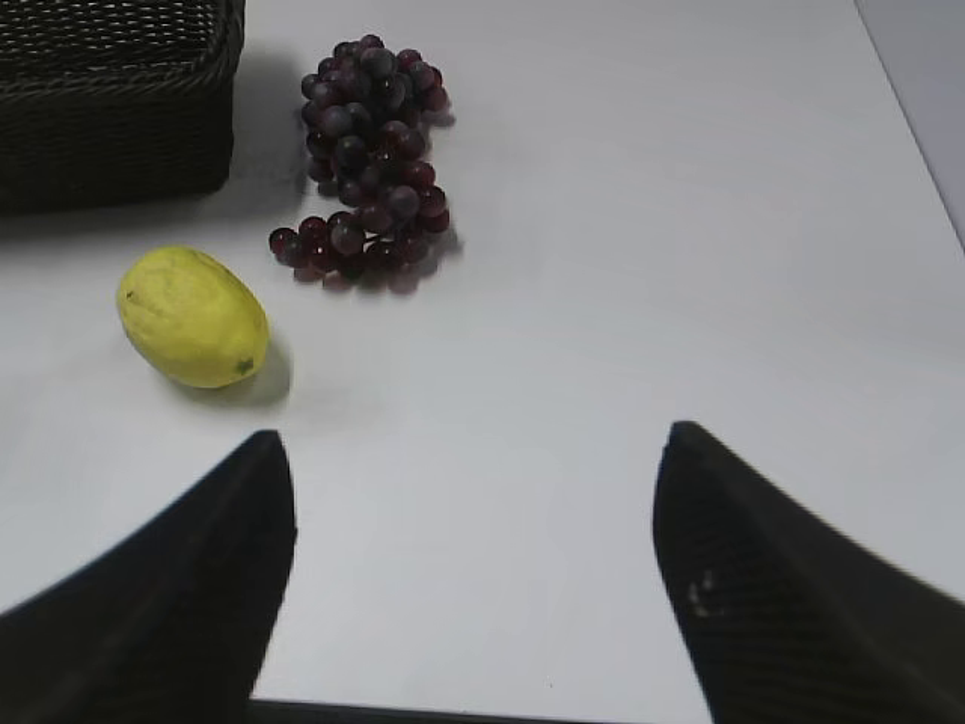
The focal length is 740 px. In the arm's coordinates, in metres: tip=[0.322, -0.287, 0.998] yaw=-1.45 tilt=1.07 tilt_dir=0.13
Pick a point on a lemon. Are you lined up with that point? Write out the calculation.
Lemon: at (190, 317)
Where the gripper would land, going straight down: below the image
Error right in the image ~ -0.137 m
Error up in the image ~ 0.175 m
Image right, in the arm's axes = (cos(yaw), sin(yaw)) = (cos(-1.45), sin(-1.45)) = (0.121, -0.993)
Image up, in the arm's axes = (-sin(yaw), cos(yaw)) = (0.993, 0.121)
Move = error right * image right + error up * image up = -0.137 * (0.121, -0.993) + 0.175 * (0.993, 0.121) = (0.157, 0.157) m
New position = tip + move = (0.322, -0.287) + (0.157, 0.157) = (0.479, -0.130) m
Length of the move = sqrt(0.157**2 + 0.157**2) = 0.222 m
Lined up (within 0.02 m)? 0.222 >= 0.02, so no
